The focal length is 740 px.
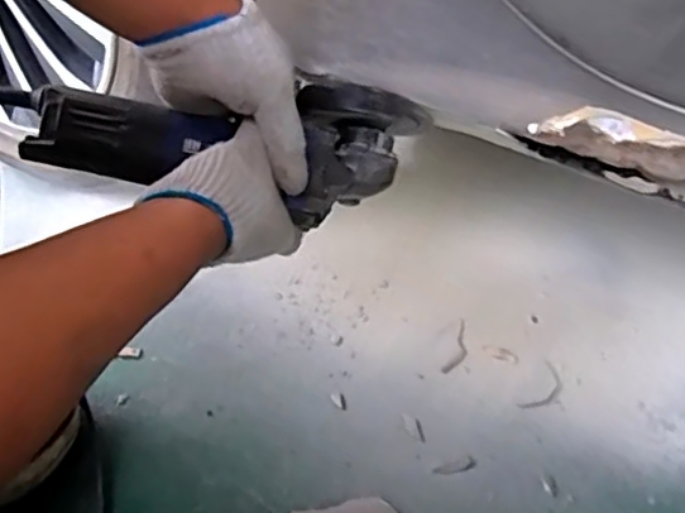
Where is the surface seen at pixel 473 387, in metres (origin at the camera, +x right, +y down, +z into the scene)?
(0.120, 0.123, 0.700)

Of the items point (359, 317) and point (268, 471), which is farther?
point (359, 317)

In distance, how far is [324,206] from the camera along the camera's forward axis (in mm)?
538

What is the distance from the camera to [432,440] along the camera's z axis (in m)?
0.658

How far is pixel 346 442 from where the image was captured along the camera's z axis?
2.158 feet

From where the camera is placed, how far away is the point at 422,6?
0.500m

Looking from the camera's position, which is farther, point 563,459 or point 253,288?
point 253,288

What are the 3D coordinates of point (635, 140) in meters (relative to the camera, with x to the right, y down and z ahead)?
(0.181, -0.071, 0.485)

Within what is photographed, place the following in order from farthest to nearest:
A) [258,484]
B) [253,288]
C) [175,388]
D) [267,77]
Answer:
[253,288], [175,388], [258,484], [267,77]

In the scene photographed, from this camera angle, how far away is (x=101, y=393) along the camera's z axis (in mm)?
691

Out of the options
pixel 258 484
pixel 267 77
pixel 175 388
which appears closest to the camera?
pixel 267 77

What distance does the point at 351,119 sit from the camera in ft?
1.802

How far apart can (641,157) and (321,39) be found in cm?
23.4

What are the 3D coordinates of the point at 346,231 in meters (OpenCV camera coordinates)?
(0.003, -0.027, 0.840)

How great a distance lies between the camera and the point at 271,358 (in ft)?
2.373

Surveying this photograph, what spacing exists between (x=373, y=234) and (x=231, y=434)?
0.290m

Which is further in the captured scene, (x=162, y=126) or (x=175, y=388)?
(x=175, y=388)

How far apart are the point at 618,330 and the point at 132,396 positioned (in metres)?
0.478

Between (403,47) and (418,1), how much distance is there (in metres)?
0.038

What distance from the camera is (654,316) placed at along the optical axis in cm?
76.4

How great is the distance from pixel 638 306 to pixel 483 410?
21.4 cm

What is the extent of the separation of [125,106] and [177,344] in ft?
0.934

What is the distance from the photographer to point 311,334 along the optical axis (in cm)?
74.6
